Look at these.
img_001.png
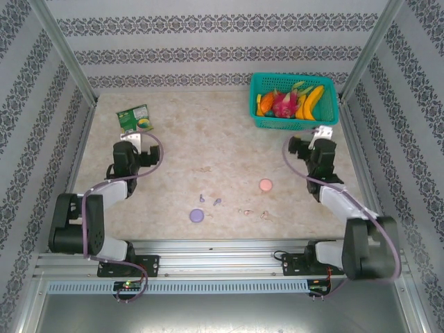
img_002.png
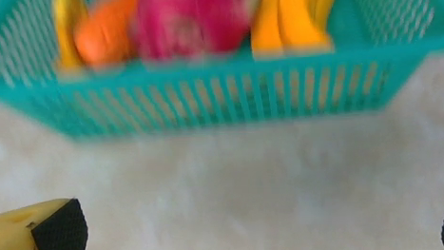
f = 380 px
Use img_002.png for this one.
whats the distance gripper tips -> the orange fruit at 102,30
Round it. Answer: Approximately 29 centimetres.
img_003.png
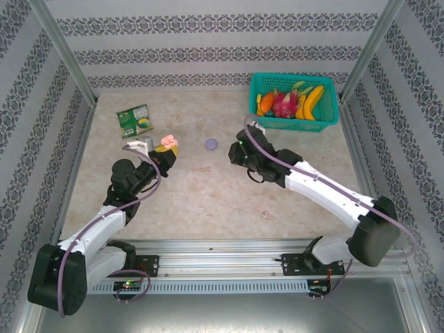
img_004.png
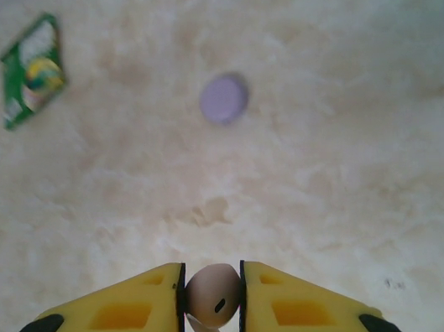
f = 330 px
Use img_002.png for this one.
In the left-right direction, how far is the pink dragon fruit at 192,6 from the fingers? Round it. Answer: Roughly 5 centimetres to the left for the pink dragon fruit at 192,6.
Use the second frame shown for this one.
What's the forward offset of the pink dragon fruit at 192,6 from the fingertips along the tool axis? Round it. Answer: Roughly 22 centimetres ahead of the tips.
